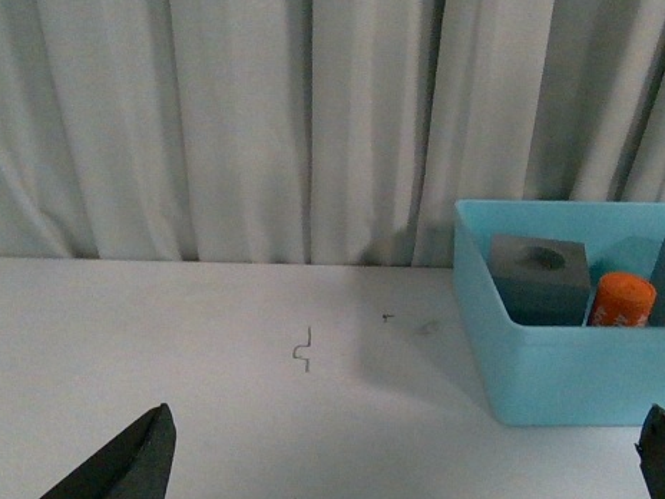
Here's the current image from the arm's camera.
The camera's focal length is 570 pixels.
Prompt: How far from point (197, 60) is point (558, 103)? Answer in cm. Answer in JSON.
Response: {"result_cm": 35.8}

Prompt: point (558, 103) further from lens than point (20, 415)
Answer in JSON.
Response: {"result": true}

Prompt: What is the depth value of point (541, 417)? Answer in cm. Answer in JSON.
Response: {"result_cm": 44.2}

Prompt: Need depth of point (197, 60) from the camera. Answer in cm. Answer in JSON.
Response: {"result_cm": 55.6}

